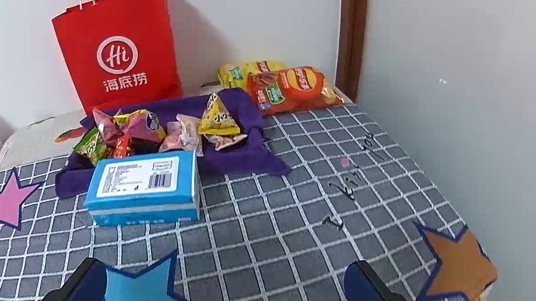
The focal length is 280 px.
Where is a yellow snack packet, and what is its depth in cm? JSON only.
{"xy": [216, 121], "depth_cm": 47.2}
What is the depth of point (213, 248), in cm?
35.1
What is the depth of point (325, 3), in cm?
61.5
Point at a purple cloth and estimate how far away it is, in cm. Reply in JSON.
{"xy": [249, 156], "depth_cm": 43.1}
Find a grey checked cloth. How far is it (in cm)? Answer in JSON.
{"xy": [267, 252], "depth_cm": 34.0}
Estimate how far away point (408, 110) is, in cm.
56.0
